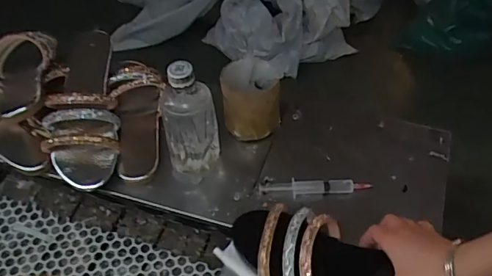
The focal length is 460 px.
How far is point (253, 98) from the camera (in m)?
0.632
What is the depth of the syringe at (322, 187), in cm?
61.4
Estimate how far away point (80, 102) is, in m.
0.624
